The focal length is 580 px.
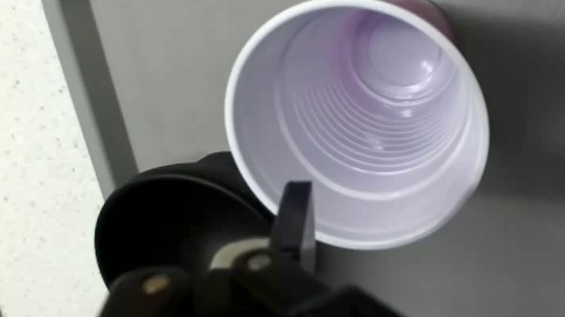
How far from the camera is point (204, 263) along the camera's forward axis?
1.238 ft

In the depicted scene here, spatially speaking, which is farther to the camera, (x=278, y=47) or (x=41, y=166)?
(x=41, y=166)

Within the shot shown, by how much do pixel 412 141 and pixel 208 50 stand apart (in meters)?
0.136

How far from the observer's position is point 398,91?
0.308m

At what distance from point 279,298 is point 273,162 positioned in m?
0.131

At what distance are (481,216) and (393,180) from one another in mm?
109

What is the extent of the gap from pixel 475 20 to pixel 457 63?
119mm

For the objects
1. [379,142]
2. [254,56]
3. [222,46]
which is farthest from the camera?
[222,46]

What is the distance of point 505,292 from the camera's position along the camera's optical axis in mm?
340

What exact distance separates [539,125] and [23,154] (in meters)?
0.336

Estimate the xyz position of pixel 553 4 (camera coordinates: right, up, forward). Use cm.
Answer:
(13.0, 7.5, 26.5)

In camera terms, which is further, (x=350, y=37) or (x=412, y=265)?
(x=412, y=265)

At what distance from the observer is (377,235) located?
215mm

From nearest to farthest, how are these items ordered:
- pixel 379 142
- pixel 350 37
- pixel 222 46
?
1. pixel 379 142
2. pixel 350 37
3. pixel 222 46

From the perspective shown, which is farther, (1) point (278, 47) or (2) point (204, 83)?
(2) point (204, 83)

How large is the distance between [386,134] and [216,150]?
0.125 metres

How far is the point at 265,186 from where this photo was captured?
8.77 inches

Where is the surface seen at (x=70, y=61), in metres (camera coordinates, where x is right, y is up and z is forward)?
(-0.122, 0.057, 0.356)

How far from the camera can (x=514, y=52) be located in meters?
0.281

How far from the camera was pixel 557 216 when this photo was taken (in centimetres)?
30.9

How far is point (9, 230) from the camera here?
46.1 cm

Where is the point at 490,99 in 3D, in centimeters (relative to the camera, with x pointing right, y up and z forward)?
(10.9, 3.1, 29.4)

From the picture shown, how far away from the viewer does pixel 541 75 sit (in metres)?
0.280
